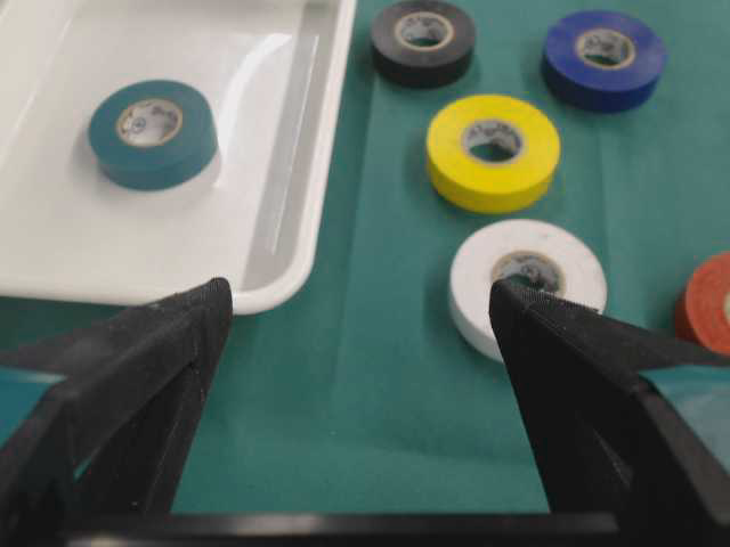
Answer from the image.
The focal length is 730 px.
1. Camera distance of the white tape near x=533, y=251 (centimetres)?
37.3 centimetres or so.
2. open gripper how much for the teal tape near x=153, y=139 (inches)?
I'd estimate 2.7 inches.
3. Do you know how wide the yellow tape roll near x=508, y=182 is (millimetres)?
I'd estimate 74 millimetres.
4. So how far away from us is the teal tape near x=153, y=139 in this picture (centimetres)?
Somewhere near 42.7 centimetres.
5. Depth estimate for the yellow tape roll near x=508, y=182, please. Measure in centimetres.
The camera is 39.9 centimetres from the yellow tape roll near x=508, y=182.
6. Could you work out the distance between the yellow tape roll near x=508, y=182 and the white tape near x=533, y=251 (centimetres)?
About 4.7 centimetres apart.
